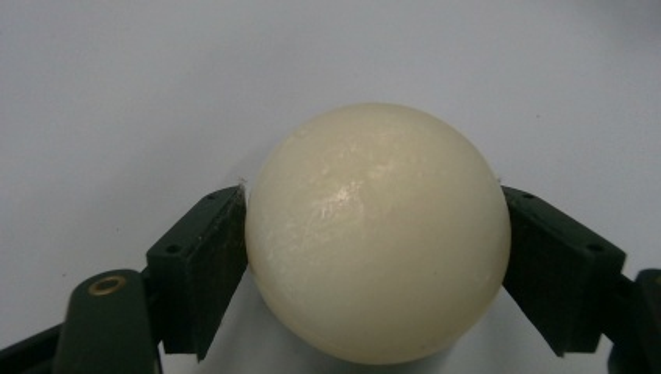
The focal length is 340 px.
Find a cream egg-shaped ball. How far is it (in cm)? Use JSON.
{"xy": [378, 223], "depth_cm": 6.7}
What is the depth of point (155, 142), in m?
0.13
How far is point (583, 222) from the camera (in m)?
0.11
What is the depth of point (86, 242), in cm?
11.3
